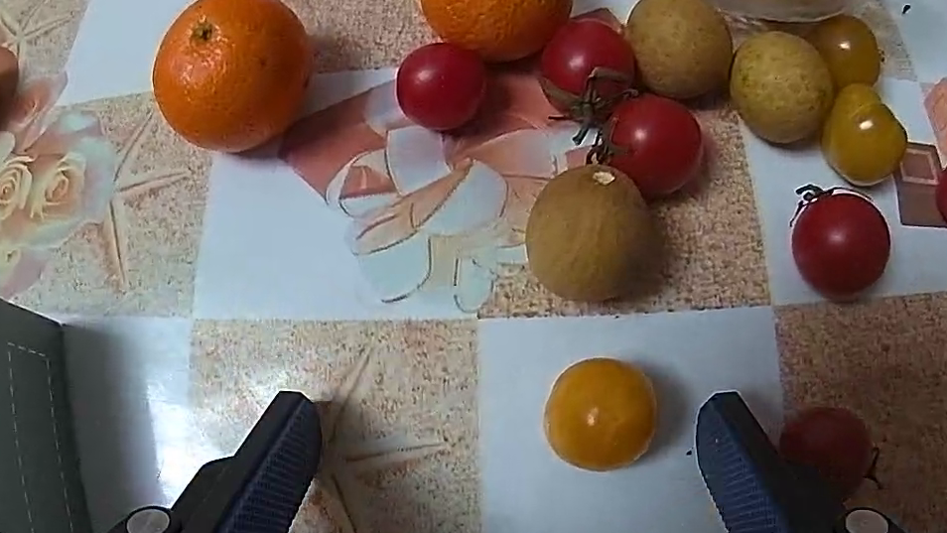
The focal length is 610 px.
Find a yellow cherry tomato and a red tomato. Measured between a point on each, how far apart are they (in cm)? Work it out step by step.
Yellow cherry tomato: pixel (599, 414), depth ≈ 10.6 cm
Red tomato: pixel (830, 444), depth ≈ 10.4 cm
Difference across the image ≈ 4.8 cm
Depth difference = 10.6 − 10.4 = 0.2 cm
Distance = √(difference across the image² + depth difference²) = √(4.8² + 0.2²) = 4.8 cm
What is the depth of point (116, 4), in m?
0.160
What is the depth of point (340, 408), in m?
0.122
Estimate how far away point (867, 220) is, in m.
0.115
